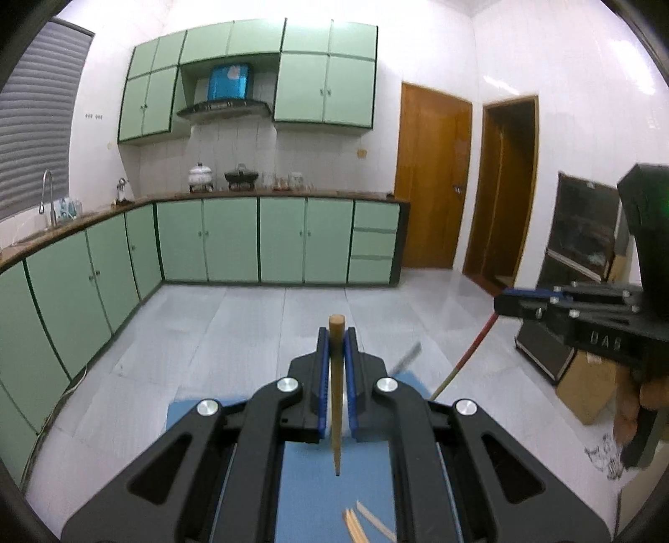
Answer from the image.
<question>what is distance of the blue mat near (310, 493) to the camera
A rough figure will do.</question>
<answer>12 in</answer>
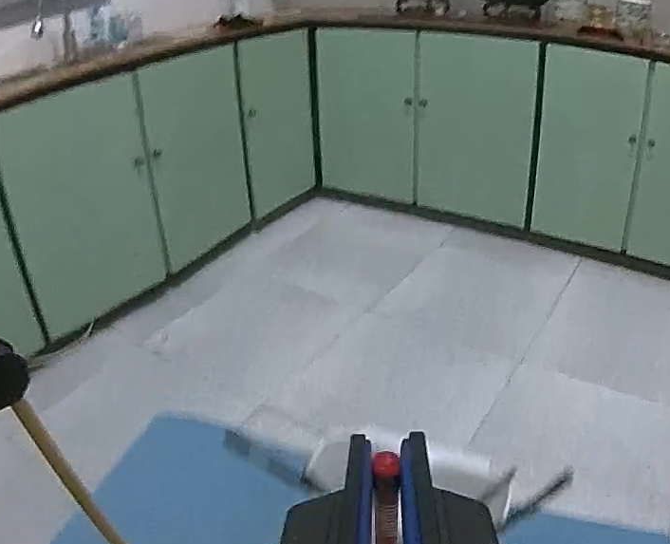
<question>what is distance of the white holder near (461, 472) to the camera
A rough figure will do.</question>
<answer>16 in</answer>
